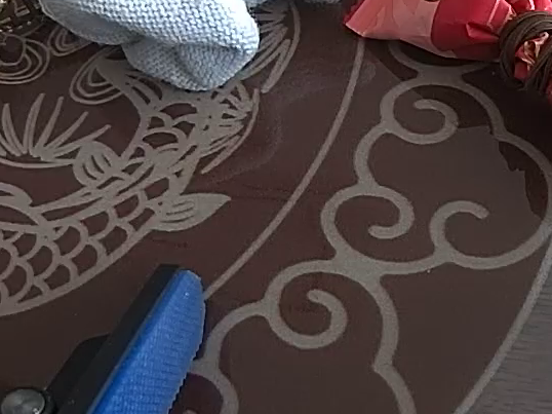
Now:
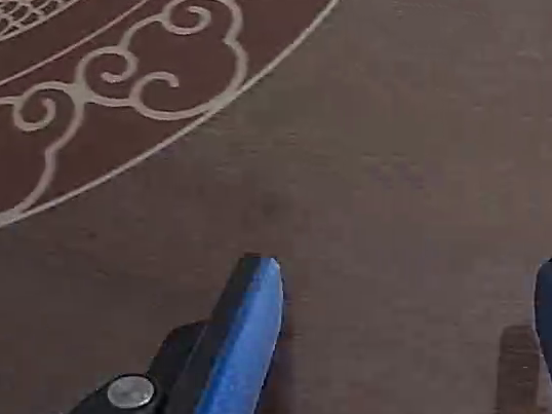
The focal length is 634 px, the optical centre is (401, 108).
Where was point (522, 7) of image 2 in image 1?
out of view
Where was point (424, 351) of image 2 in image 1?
out of view
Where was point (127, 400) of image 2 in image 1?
on the gripper
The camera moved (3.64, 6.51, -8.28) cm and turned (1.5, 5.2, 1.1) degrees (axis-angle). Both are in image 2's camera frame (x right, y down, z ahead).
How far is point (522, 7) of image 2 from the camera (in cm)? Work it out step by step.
Match in image 1: out of view, so can't triangulate
Depth ≈ 21.8 cm
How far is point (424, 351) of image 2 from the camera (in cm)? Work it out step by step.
Match in image 1: out of view, so can't triangulate
Depth ≈ 14.1 cm
